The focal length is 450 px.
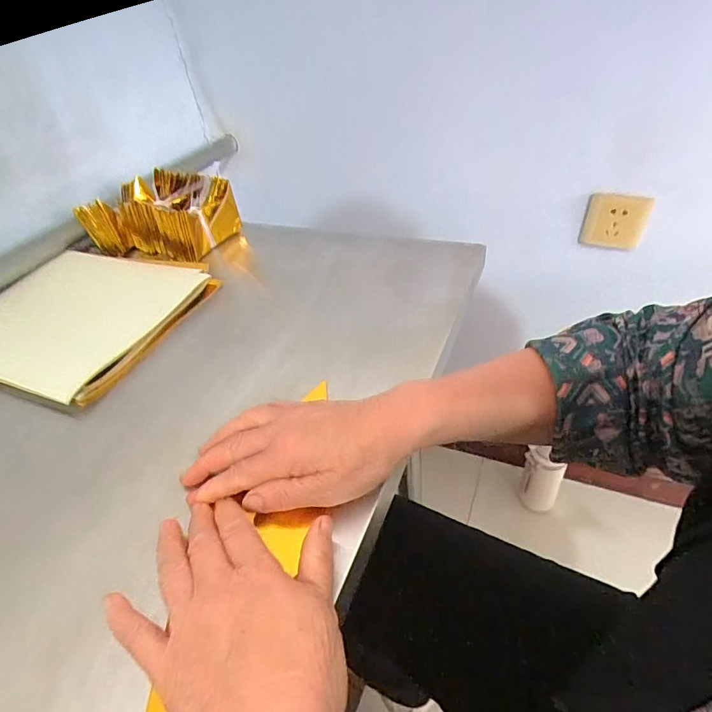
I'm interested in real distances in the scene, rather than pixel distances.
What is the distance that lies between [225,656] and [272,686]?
29mm

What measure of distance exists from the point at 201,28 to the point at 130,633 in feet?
2.692

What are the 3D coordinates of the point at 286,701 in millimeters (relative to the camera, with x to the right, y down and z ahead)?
(-29, 146, 190)

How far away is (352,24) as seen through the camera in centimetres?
44.9

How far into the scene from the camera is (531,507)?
107.9cm

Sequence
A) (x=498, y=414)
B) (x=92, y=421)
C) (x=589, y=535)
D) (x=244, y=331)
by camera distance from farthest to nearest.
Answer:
(x=589, y=535)
(x=244, y=331)
(x=92, y=421)
(x=498, y=414)

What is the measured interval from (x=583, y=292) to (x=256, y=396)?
0.629 metres

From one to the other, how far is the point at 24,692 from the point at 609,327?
44.5 cm

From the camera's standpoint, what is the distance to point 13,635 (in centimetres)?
27.4

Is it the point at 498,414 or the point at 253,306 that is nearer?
the point at 498,414

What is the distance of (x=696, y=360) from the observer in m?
0.277

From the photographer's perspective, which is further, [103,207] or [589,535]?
[589,535]

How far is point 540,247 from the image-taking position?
0.781 meters

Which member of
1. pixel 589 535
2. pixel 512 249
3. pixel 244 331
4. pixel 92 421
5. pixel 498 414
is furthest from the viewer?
pixel 589 535

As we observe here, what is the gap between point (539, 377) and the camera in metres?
0.320

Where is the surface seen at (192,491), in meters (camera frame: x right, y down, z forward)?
(-0.120, 0.100, 0.330)

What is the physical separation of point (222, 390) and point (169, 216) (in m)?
0.263

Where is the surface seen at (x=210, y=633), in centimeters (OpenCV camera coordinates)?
(-7.2, 13.7, 22.2)

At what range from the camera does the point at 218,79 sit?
2.610ft

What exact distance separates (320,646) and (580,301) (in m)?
0.744

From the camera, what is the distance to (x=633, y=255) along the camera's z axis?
0.728 meters

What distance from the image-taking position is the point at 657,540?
988 millimetres

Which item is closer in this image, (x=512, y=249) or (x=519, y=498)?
(x=512, y=249)
